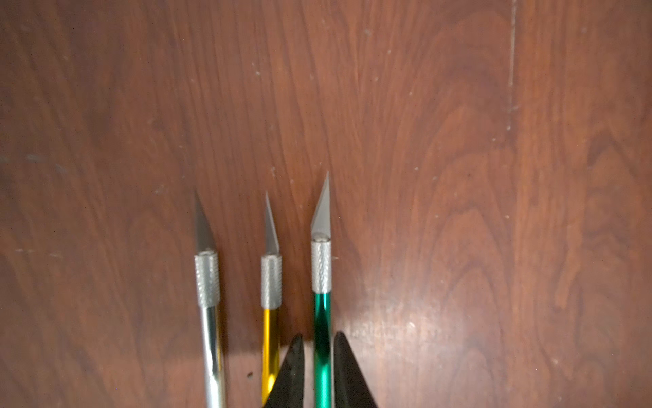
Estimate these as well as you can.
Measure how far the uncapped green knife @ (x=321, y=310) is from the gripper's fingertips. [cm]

My estimate: 1.1 centimetres.

